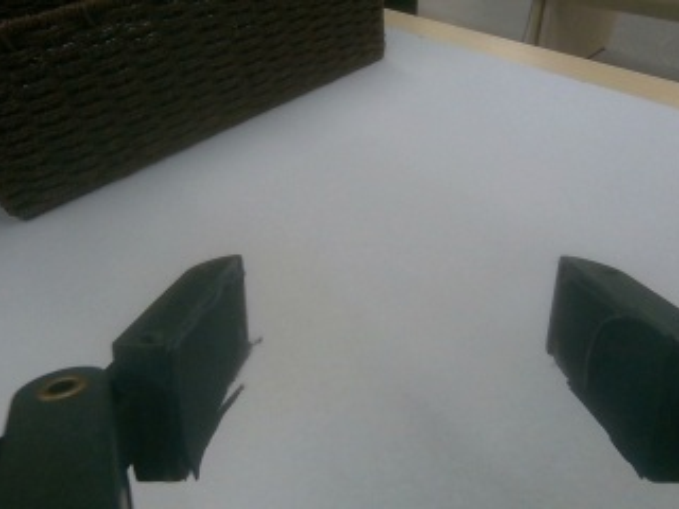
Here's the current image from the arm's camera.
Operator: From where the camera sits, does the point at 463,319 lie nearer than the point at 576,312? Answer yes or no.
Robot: No.
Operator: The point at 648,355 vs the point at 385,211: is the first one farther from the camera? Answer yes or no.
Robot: No.
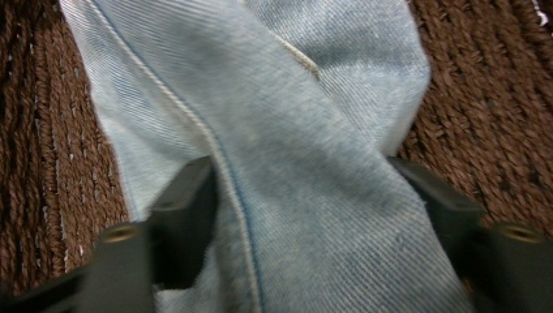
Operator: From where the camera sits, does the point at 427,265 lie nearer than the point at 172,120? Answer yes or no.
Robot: Yes.
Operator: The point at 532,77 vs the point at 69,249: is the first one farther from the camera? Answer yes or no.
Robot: No.
